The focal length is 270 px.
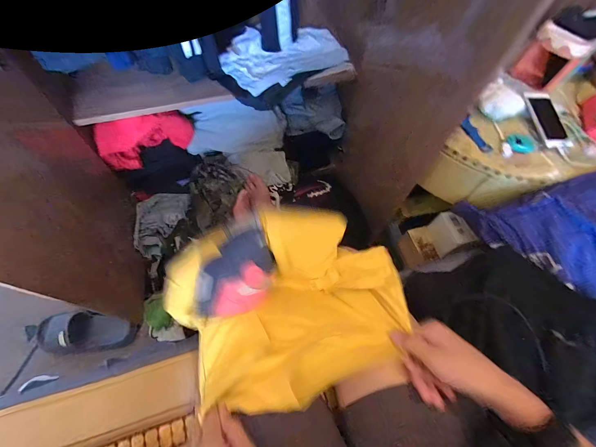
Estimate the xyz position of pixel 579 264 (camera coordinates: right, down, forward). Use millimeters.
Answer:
(497, 73, 480)

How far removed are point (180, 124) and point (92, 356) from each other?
2.477ft

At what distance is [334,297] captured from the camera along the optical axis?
439 mm

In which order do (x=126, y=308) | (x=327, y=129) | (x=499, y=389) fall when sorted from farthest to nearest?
1. (x=327, y=129)
2. (x=126, y=308)
3. (x=499, y=389)

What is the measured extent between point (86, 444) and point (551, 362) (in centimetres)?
67.8

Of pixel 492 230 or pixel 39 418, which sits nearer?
pixel 39 418

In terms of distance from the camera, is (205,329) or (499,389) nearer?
(499,389)

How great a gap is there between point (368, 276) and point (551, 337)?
28.1cm

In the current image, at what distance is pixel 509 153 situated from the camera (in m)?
0.57

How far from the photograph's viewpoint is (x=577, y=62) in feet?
1.98

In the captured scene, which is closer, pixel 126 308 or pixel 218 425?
pixel 218 425

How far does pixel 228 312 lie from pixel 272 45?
63.4 centimetres

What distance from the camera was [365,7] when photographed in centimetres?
86.6

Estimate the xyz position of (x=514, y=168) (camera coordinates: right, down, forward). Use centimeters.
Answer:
(44.9, -11.3, 56.4)

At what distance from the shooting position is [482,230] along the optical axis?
0.60 metres

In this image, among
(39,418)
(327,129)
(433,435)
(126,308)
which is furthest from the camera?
(327,129)

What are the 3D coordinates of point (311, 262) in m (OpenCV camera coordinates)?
(0.023, 0.067, 0.463)

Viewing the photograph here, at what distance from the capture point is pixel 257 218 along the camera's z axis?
1.493 ft

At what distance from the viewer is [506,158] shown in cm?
57.0

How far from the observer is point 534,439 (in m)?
0.29

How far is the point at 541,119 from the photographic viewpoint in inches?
23.63

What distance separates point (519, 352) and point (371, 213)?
600mm

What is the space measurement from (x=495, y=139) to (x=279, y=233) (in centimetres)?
51.3
